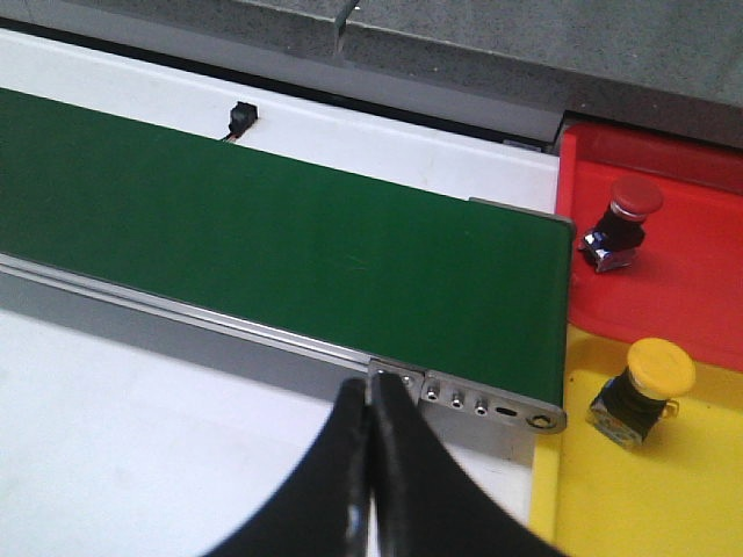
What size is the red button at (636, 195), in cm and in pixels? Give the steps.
True span ≈ 3.6 cm
Edge pixels: (612, 195), (662, 195)
Apparent span = 662 - 612 = 50 px
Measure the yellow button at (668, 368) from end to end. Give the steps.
True span ≈ 3.7 cm
Edge pixels: (629, 368), (694, 368)
Apparent span = 694 - 629 = 65 px
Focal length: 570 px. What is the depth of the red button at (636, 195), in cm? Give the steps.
Distance = focal length × true span / apparent span = 570 × 3.6 / 50 = 41.0 cm
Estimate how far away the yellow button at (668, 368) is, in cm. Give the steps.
Distance = focal length × true span / apparent span = 570 × 3.7 / 65 = 32.4 cm
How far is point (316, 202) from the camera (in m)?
0.408
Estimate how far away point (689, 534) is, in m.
0.344
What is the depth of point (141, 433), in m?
0.362
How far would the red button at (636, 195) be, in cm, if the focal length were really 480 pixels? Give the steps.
Distance = focal length × true span / apparent span = 480 × 3.6 / 50 = 34.6 cm
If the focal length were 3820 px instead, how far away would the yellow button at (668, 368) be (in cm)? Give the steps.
Distance = focal length × true span / apparent span = 3820 × 3.7 / 65 = 217.4 cm
